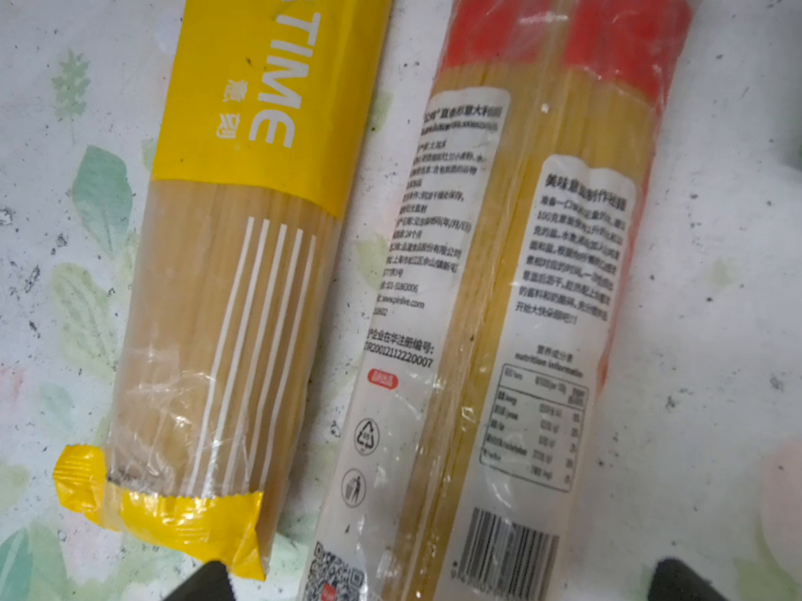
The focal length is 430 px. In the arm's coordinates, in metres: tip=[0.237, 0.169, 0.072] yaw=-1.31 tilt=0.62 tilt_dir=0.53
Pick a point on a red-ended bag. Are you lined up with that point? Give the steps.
Red-ended bag: pixel (503, 331)
Where the gripper would land if lowered straight down: (457, 535)
Offset right in the picture ≈ 0.014 m
Offset up in the picture ≈ 0.056 m
Picture right, in the arm's axes = (cos(yaw), sin(yaw)) = (cos(-1.31), sin(-1.31)) = (0.258, -0.966)
Picture up, in the arm's axes = (-sin(yaw), cos(yaw)) = (0.966, 0.258)
Move = offset right × picture right + offset up × picture up = 0.014 × (0.258, -0.966) + 0.056 × (0.966, 0.258) = (0.058, 0.001) m
Target = tip + move = (0.237, 0.169) + (0.058, 0.001) = (0.295, 0.170) m
Distance to move = √(0.058² + 0.001²) = 0.058 m
Lined up (within 0.02 m)? 0.058 ≥ 0.02, so no
